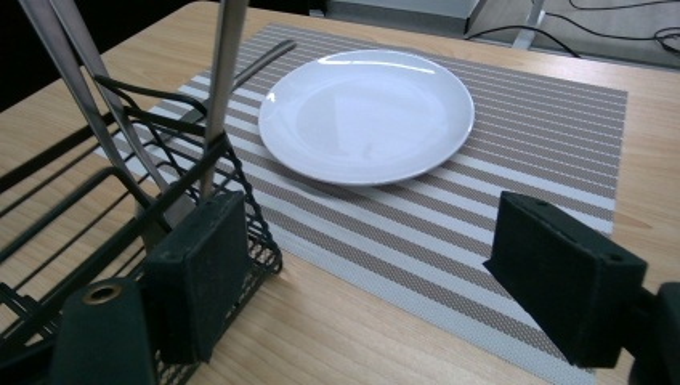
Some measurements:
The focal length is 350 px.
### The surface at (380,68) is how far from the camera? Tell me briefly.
The surface at (380,68) lies at roughly 0.384 m from the camera.

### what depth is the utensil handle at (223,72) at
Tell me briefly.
The camera is separated from the utensil handle at (223,72) by 0.133 m.

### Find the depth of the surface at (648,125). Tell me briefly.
In this image, the depth of the surface at (648,125) is roughly 0.306 m.

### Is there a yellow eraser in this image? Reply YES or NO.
NO

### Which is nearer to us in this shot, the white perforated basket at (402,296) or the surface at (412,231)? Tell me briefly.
I can't see the white perforated basket here.

